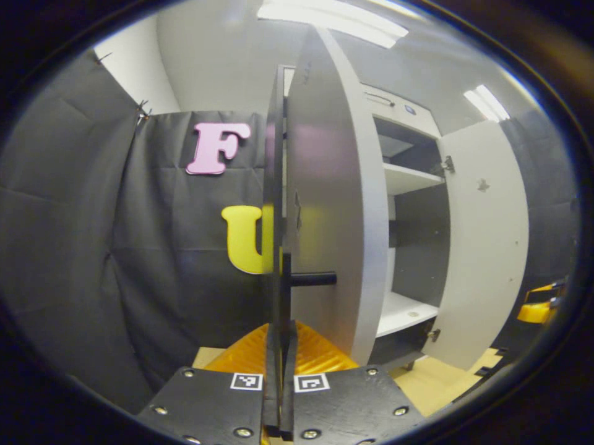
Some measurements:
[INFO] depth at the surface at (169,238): 21.1 cm.
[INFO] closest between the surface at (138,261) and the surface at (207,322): The surface at (138,261).
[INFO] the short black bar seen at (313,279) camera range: 9.9 cm.
